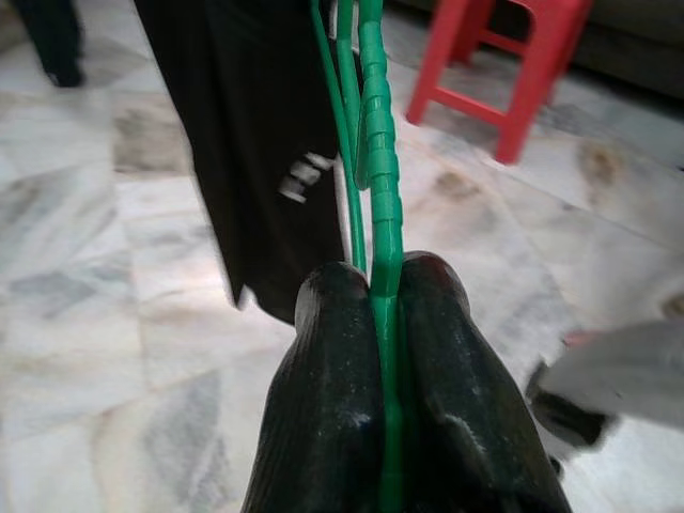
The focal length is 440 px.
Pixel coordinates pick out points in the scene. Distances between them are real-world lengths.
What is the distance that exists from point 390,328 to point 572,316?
3.231 feet

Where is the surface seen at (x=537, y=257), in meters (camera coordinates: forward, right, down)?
(1.007, 0.444, 0.001)

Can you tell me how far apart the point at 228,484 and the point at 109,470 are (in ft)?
0.704

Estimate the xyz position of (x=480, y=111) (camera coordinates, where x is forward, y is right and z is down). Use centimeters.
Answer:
(111.6, 34.5, -37.7)

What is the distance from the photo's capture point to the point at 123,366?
33.44 inches

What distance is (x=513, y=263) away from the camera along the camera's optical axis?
99.8 cm

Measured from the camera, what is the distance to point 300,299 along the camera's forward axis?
0.273 feet

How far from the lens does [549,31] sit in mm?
932

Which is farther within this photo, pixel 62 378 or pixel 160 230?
pixel 160 230

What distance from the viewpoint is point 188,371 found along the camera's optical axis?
0.848m

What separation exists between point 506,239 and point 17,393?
3.547 feet

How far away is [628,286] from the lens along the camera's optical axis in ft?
3.186

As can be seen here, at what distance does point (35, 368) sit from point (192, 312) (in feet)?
1.028

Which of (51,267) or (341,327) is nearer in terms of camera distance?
(341,327)

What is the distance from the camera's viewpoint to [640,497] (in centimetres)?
81.2

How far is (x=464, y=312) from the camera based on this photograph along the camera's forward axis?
0.072 m

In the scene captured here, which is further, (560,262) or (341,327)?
(560,262)

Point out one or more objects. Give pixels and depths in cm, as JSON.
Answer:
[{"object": "ribbed green bar", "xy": [383, 214], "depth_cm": 8.1}]
